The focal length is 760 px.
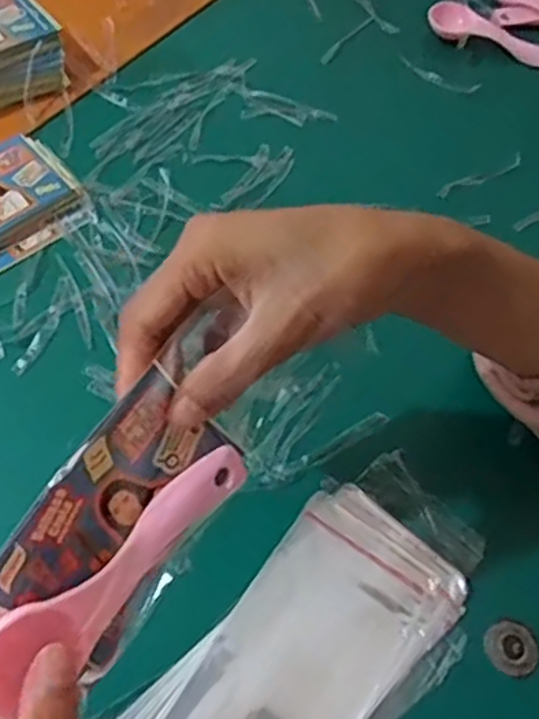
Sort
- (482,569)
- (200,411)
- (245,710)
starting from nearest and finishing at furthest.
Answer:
(200,411), (245,710), (482,569)

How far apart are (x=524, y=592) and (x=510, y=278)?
16.2 centimetres

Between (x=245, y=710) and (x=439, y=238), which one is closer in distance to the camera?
(x=439, y=238)

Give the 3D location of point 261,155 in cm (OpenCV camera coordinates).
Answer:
(-0.5, -13.9, 50.6)

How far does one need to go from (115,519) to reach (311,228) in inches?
4.79

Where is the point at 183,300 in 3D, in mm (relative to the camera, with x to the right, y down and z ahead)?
(-31, -21, 271)

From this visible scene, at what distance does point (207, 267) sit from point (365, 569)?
0.18m

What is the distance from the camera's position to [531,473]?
39.9 cm

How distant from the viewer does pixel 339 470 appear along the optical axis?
408mm

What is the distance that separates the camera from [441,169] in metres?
0.60

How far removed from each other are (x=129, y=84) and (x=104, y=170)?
0.277 feet

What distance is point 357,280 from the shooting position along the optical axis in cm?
26.0

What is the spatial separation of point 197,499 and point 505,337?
0.468 feet

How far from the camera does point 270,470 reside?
0.40 meters

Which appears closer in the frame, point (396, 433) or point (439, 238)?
point (439, 238)

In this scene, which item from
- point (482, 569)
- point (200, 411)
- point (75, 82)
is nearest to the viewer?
point (200, 411)

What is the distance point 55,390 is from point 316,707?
204 mm

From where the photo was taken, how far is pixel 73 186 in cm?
47.1

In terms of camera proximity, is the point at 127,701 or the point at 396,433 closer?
the point at 127,701

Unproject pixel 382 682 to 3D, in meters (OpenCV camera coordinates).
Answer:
(0.050, 0.143, 0.349)

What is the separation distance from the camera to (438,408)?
1.360 feet

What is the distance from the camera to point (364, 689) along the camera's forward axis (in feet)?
1.14

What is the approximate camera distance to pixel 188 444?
0.916ft
